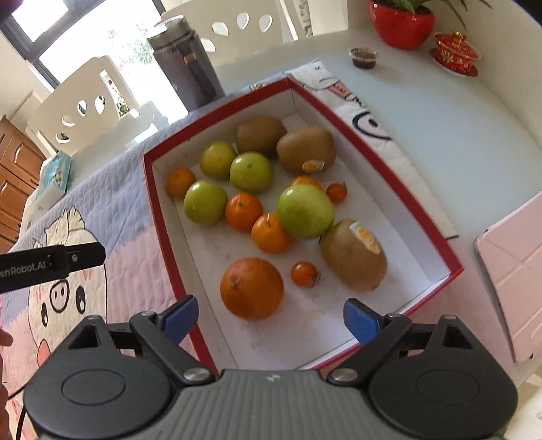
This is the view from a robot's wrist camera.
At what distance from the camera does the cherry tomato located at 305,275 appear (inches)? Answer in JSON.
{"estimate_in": 9.1}
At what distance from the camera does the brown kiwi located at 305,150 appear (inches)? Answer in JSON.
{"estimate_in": 10.0}
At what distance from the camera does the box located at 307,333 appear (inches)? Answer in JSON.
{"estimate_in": 9.0}
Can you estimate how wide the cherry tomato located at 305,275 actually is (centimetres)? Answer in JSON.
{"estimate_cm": 2.8}
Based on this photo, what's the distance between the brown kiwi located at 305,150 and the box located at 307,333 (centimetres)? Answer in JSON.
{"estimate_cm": 18.7}
